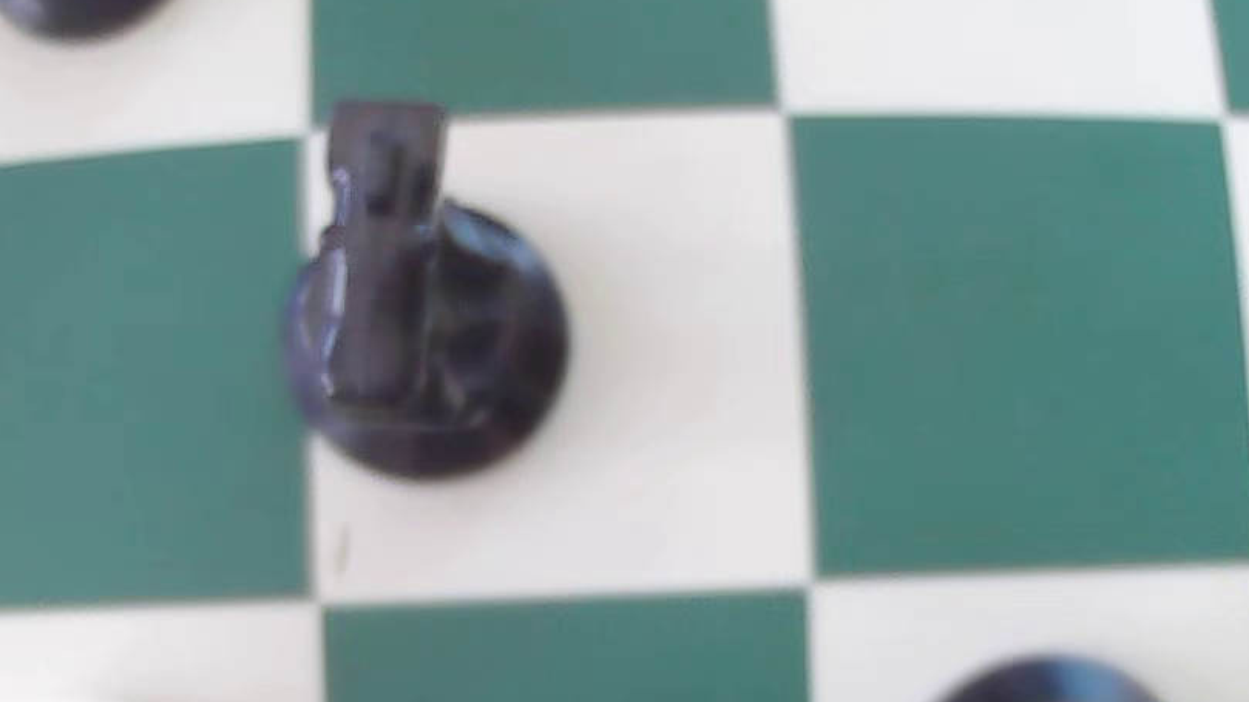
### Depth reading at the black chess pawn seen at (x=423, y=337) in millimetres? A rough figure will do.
Approx. 113 mm

